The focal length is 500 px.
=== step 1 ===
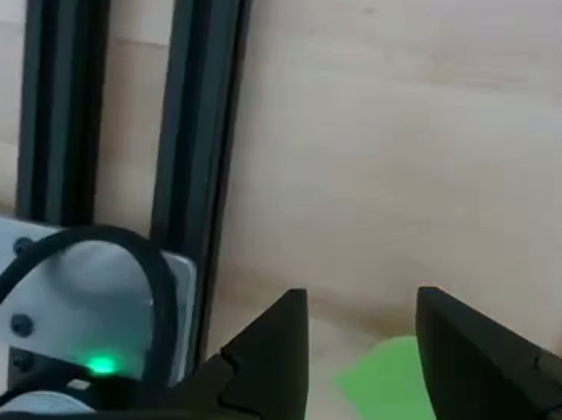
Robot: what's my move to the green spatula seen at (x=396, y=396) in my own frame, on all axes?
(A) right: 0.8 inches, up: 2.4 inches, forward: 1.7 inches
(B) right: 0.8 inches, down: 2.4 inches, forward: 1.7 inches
B

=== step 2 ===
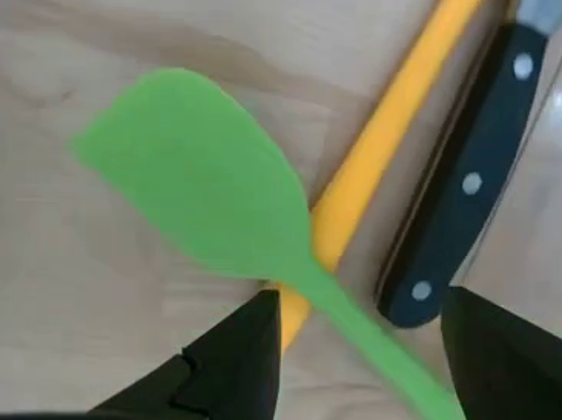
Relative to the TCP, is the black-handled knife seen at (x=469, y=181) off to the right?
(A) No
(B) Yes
B

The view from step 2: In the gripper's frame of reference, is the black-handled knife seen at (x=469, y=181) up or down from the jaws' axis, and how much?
up: 0.6 inches

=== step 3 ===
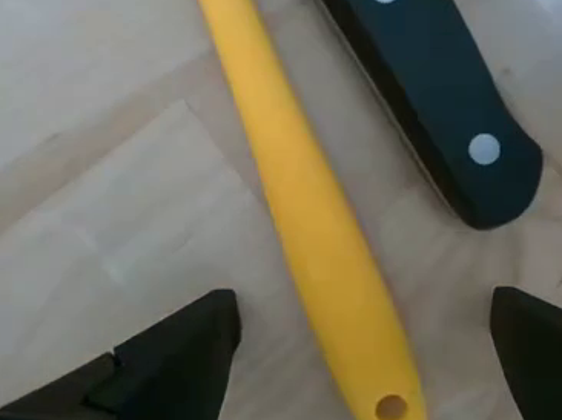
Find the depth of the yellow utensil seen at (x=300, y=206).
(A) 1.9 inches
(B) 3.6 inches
B

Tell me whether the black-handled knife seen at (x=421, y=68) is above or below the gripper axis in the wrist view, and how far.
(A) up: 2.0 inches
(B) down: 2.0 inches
A

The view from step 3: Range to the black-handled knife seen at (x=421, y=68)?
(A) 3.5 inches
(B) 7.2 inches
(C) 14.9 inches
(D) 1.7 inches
A

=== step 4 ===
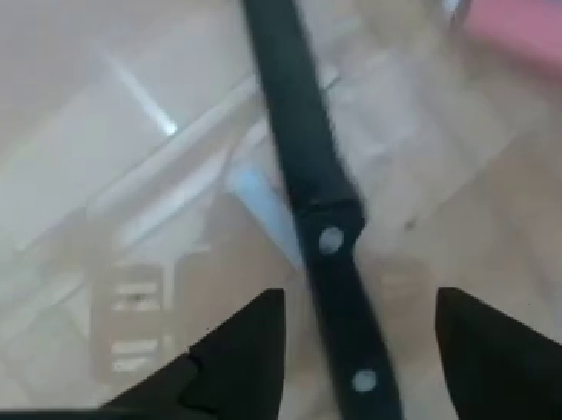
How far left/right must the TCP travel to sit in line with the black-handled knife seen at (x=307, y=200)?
left: 0.4 inches

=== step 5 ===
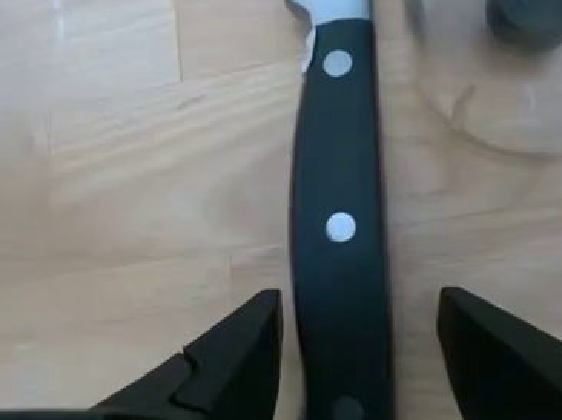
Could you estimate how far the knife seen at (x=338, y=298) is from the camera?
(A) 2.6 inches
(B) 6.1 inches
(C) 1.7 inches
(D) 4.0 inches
D

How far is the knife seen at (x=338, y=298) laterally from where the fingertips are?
left: 0.2 inches

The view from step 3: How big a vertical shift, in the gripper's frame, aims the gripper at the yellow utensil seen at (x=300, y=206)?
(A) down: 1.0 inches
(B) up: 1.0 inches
B

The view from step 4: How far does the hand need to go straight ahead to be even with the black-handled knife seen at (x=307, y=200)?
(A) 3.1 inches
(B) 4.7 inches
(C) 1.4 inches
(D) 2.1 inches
C

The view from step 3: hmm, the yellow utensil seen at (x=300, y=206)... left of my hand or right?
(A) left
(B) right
A

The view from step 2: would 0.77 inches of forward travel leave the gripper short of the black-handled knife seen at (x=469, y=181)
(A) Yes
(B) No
A

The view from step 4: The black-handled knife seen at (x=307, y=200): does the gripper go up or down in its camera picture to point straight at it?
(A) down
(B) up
B

